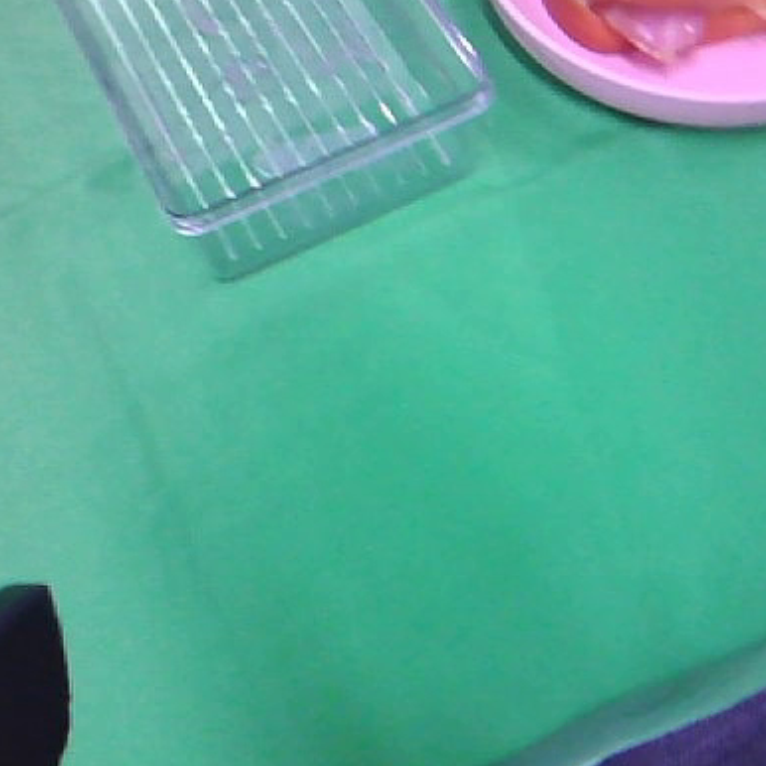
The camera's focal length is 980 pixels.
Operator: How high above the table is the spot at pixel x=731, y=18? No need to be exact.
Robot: about 25 millimetres
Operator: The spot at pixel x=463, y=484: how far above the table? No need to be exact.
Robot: about 0 millimetres
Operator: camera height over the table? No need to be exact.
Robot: about 343 millimetres
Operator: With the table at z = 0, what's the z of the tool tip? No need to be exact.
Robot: about 219 millimetres
